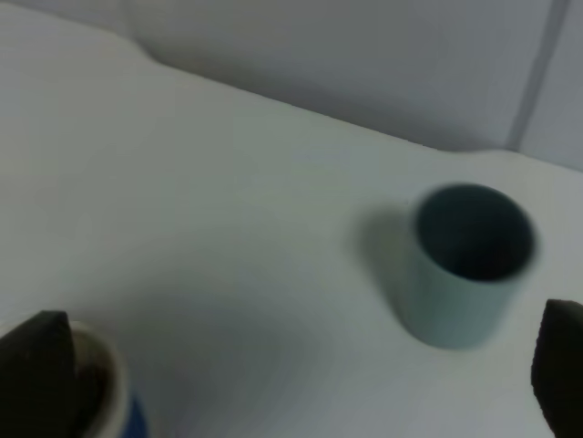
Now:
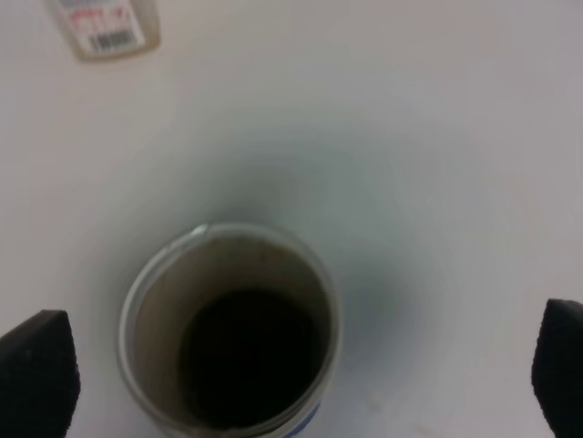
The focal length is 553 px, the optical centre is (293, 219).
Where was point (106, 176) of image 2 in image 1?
out of view
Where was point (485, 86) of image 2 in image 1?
[249, 193]
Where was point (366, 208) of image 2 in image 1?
[165, 298]
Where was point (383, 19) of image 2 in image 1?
[173, 153]
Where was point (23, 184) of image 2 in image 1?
out of view
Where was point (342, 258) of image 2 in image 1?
[148, 340]
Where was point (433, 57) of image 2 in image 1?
[211, 177]
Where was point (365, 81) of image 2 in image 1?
[161, 202]
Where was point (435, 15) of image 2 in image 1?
[212, 145]
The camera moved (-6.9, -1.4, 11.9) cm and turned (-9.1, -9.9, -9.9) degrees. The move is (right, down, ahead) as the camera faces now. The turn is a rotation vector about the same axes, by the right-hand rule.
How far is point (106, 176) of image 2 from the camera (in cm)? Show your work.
Same point in image 1: out of view, so can't triangulate
Depth ≈ 34.5 cm
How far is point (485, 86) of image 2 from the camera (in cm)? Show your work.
Same point in image 1: (249, 193)
Lens distortion: small
Without the rotation = (249, 193) rotated by (9.1, 9.9, 9.9) degrees = (358, 105)
Disparity in x = 358 - 485 = -127 px
Pixels from centre = 358 - 293 = 65 px
Depth = (focal length · move right - pixels from centre · move ahead) / disparity = (553 · (-6.9) - 65 · 11.9) / (-127) = (-3815.7 - 773.5) / (-127) = -4589.2 / (-127) = 36.1 cm
